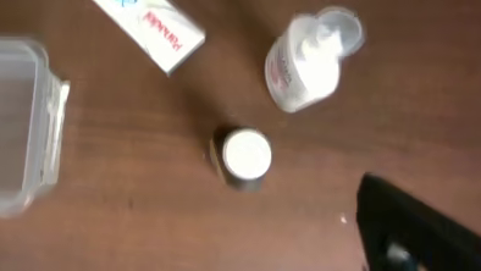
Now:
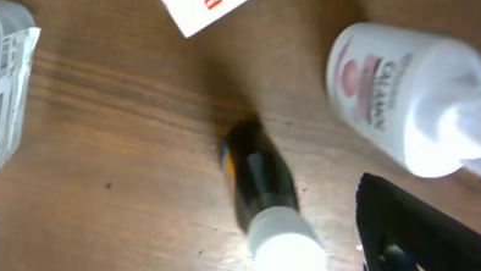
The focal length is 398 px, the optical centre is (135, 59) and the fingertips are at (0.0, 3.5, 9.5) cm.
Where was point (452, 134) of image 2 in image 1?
[324, 39]
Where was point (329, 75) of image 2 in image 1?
[267, 83]
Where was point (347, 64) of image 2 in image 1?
[270, 65]
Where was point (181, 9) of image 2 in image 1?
[158, 54]
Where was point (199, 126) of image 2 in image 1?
[189, 141]
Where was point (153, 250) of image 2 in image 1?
[176, 261]
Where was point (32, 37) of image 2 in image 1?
[64, 89]
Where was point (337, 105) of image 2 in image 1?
[277, 98]
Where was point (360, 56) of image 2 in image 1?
[273, 54]
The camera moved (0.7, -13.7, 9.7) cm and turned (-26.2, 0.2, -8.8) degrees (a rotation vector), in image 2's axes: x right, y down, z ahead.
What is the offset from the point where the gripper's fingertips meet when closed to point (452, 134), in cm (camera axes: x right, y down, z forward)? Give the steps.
Same point in image 1: (324, 39)
Lens distortion: small
Corrected for the turn = (324, 39) rotated by (26.2, -0.2, 8.8) degrees = (361, -126)
Parallax in y = -126 - 134 = -260 px
Pixels from centre = -126 - 59 = -185 px
Depth = (focal length · move down - pixels from centre · move ahead) / parallax = (398 · (-13.7) - (-185) · 9.7) / (-260) = (-5452.6 - (-1794.5)) / (-260) = -3658.1 / (-260) = 14.1 cm
Right of the camera ≈ 11.4 cm
Down from the camera ≈ 2.7 cm
Offset = (right, down, depth) - fingertips = (11.4, 2.7, 14.1) - (0.0, 3.5, 9.5) = (11.4, -0.8, 4.6) cm
Would the fingertips close on that exact spot? no
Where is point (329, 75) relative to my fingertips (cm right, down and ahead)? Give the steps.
Same point in image 1: (267, 83)
Lens distortion: small
Corrected for the turn = (267, 83) rotated by (26.2, -0.2, 8.8) degrees = (284, -85)
Parallax in y = -85 - 75 = -160 px
Pixels from centre = -85 - 59 = -144 px
Depth = (focal length · move down - pixels from centre · move ahead) / parallax = (398 · (-13.7) - (-144) · 9.7) / (-160) = (-5452.6 - (-1396.8)) / (-160) = -4055.8 / (-160) = 25.3 cm
Right of the camera = (x - centre x) · depth / focal length = (329 - 135) · 25.3 / 398 = 12.3 cm
Down from the camera = (y - centre y) · depth / focal length = (75 - 59) · 25.3 / 398 = 1.0 cm
Offset = (right, down, depth) - fingertips = (12.3, 1.0, 25.3) - (0.0, 3.5, 9.5) = (12.3, -2.5, 15.8) cm
Would the fingertips close on that exact spot? no
